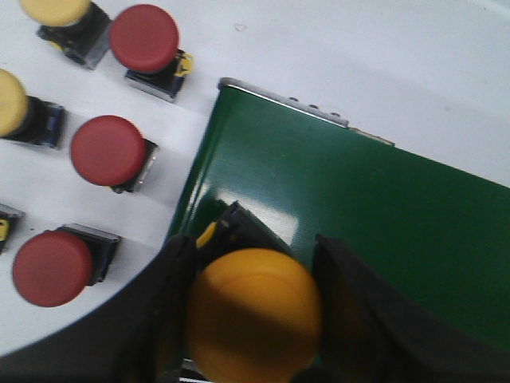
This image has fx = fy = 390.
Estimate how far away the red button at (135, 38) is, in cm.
20.9
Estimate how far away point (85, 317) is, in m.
0.074
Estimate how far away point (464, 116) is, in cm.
32.5
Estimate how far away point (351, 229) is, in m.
0.231
